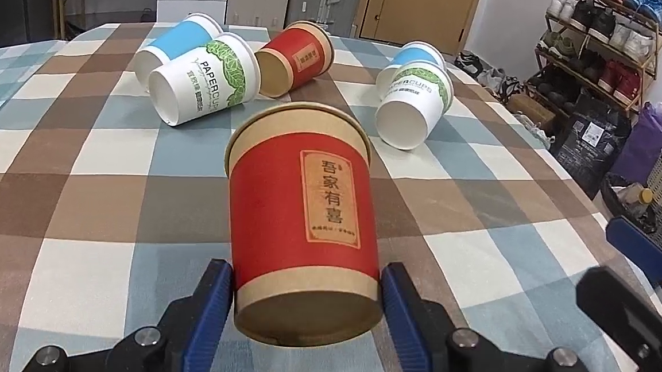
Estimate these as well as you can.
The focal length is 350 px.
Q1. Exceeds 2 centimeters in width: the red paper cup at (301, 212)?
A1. yes

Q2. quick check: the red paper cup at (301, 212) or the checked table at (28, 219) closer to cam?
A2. the red paper cup

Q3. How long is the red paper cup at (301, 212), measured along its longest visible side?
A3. ~10.3 centimeters

